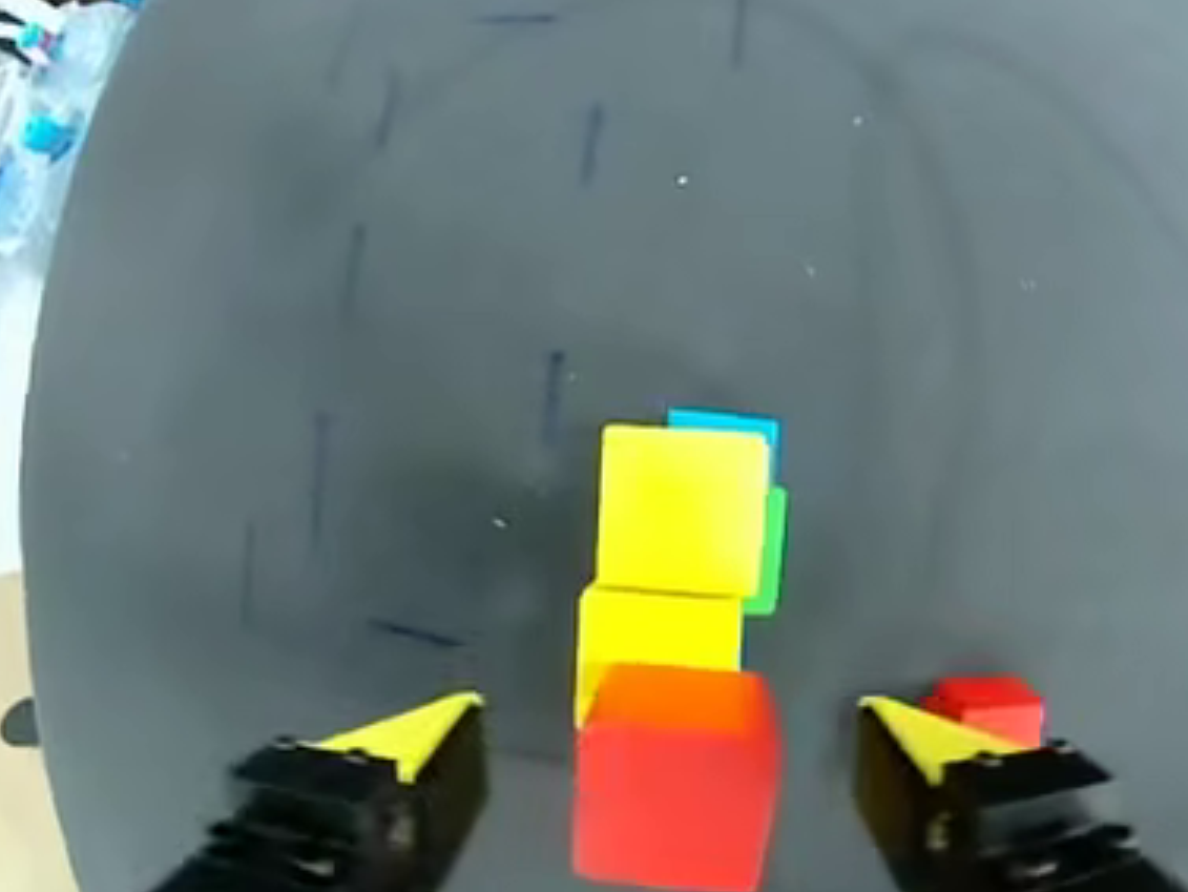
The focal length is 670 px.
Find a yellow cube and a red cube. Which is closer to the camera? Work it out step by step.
Yellow cube: pixel (682, 490), depth ≈ 12.4 cm
Red cube: pixel (682, 751), depth ≈ 9.2 cm
Comparison: 9.2 < 12.4
Closer to the camera: red cube
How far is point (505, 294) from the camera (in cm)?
21.4
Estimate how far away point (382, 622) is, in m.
0.22
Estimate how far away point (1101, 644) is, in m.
0.20
